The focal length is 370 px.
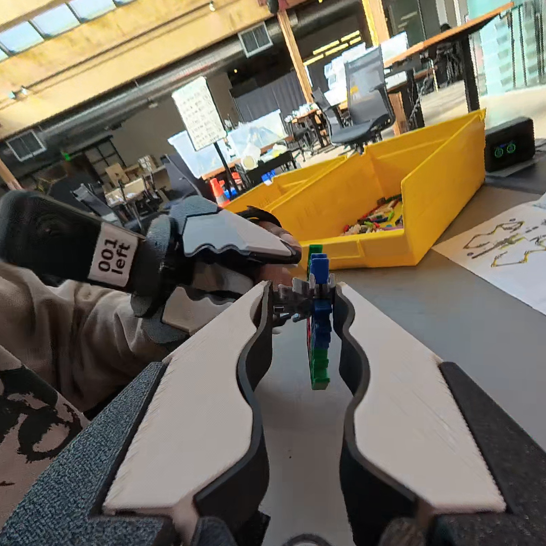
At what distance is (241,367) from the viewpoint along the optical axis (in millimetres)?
91

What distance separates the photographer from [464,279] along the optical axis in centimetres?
36.6

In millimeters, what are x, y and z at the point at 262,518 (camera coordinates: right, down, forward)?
(-6, 158, 217)

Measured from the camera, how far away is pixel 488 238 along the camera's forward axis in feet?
1.37

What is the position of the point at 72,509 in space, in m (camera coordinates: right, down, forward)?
(-0.033, 0.040, 0.060)

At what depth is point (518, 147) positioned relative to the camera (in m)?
0.59

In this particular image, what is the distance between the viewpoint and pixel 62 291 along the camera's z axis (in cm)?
45.0

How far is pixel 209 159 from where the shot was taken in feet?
9.46

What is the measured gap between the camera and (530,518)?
0.05 meters

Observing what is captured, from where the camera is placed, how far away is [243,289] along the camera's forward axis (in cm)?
23.2

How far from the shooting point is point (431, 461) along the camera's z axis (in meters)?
0.06

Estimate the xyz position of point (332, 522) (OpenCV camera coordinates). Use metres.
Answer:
(0.035, 0.147, 0.196)
